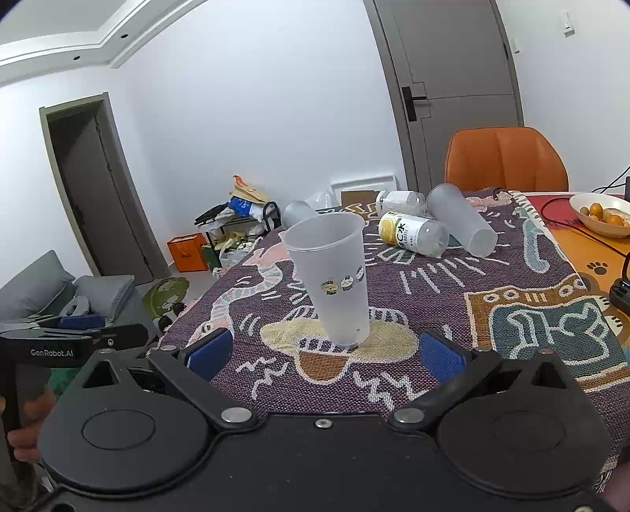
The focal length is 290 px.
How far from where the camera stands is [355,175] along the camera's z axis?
200.7cm

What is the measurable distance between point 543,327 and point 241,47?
2362 millimetres

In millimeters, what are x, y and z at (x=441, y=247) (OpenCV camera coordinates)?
(200, -23, 468)

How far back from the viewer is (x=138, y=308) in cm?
147.6

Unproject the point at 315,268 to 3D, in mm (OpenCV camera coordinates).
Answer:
(-7, 7, 286)

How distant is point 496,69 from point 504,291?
1.824 m

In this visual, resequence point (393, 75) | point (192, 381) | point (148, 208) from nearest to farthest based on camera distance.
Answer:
point (192, 381)
point (393, 75)
point (148, 208)

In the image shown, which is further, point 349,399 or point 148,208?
point 148,208

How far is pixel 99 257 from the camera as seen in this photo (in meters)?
2.668

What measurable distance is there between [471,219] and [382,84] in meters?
1.608

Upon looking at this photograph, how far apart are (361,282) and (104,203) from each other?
3.193m

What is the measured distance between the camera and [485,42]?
1267 millimetres

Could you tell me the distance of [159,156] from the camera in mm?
2338

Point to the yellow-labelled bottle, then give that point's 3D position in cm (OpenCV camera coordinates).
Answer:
[414, 234], at (15.1, -4.3, 47.2)

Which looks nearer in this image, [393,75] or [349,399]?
[349,399]

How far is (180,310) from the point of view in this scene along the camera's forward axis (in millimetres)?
2077

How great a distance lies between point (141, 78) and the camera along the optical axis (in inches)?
77.35

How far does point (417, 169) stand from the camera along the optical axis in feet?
6.054

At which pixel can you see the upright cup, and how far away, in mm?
(329, 278), 290 mm
